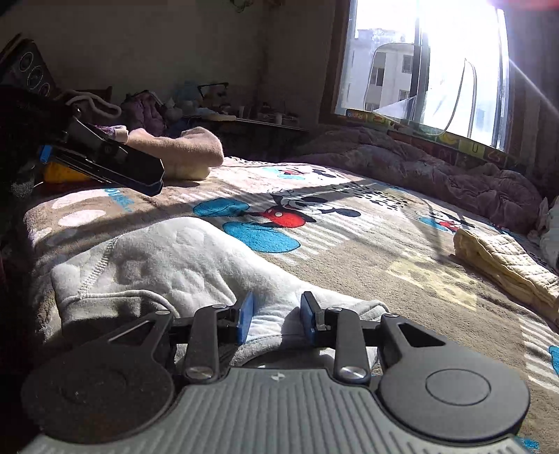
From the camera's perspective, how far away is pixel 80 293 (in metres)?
0.110

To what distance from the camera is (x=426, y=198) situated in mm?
1062

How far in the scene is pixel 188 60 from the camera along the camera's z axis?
1.514 meters

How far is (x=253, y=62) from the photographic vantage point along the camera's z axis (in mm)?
1948

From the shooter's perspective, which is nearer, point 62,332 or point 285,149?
point 62,332

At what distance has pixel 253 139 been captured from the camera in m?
2.033

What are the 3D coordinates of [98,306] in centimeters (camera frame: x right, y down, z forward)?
(-9.2, 3.7, 10.8)

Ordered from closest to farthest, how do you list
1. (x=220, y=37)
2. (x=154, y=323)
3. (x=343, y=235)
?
(x=154, y=323)
(x=343, y=235)
(x=220, y=37)

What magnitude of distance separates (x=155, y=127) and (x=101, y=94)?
23.02 inches

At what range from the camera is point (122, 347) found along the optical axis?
0.194 feet

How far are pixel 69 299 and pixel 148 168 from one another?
11.5cm

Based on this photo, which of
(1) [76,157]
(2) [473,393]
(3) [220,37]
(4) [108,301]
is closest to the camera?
(2) [473,393]

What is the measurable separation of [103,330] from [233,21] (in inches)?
95.18

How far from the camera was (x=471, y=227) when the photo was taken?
693 mm

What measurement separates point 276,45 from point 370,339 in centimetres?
253.1

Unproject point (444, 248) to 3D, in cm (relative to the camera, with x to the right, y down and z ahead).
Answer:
(31.7, 2.4, 41.9)

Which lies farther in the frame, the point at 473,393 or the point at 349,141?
the point at 349,141

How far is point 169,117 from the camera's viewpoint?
4.172ft

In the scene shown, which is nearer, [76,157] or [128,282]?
[128,282]

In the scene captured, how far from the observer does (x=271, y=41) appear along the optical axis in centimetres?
191.2

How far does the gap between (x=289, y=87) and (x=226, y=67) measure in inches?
21.92

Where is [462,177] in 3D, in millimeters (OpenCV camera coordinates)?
(1036, -327, 1155)

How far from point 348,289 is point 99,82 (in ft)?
5.827
